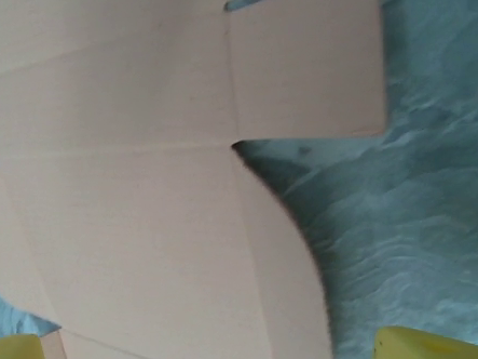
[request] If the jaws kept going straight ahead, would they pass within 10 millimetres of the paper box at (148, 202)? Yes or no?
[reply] No
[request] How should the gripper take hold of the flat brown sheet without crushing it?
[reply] Pinch a thin edge gently
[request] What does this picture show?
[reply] A flattened, creased piece of brown cardboard lies on a wrinkled grey-green surface, with yellow gripper tips at the bottom corners.
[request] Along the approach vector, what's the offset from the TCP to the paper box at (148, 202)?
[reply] 75 millimetres along the approach axis.
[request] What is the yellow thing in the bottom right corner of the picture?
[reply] A gripper fingertip
